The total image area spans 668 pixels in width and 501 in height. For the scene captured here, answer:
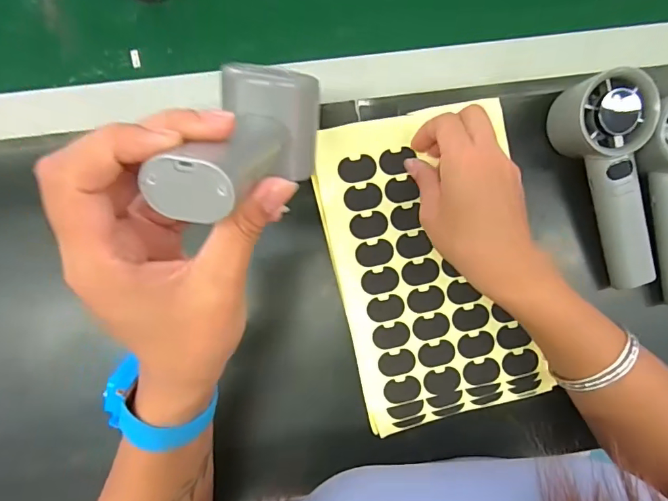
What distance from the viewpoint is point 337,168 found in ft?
1.17

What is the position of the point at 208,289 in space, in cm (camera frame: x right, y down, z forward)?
(-5.1, 1.7, 19.6)

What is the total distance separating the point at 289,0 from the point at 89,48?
0.16 metres

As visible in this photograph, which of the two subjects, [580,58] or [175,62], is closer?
[580,58]

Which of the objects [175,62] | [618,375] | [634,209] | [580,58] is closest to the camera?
[618,375]

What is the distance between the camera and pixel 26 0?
1.281 feet

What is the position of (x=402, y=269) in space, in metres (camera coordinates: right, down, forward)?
(0.055, 0.016, 0.352)

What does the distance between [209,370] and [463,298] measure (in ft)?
0.69

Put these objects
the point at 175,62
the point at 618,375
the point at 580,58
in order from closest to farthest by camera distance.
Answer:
the point at 618,375 → the point at 580,58 → the point at 175,62

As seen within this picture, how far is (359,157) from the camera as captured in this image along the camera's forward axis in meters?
0.36

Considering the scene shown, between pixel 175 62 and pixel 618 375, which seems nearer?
pixel 618 375

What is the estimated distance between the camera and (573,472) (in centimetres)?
19.2

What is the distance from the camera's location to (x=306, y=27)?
37.1cm

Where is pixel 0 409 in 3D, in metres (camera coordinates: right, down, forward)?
(-0.260, 0.128, 0.381)

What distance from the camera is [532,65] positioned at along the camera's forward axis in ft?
1.14

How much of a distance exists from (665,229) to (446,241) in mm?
184

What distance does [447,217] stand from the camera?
11.58 inches

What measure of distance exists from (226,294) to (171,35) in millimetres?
265

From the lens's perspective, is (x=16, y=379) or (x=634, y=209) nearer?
(x=634, y=209)

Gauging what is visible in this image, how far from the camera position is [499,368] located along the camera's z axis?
34.1 cm

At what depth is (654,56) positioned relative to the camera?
34.2 cm

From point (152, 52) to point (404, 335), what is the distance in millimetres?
290

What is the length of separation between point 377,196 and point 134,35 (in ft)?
0.72
